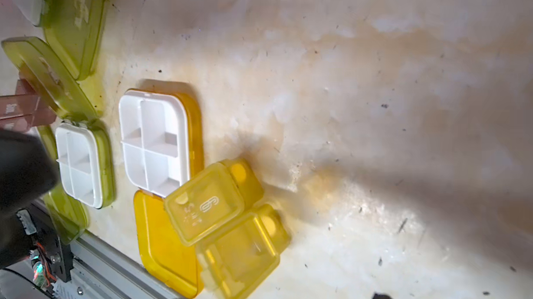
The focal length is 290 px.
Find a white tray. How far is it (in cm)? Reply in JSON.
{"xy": [153, 115], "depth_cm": 18.6}
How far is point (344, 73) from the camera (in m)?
0.13
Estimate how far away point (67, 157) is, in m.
0.27
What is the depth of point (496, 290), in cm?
11.6
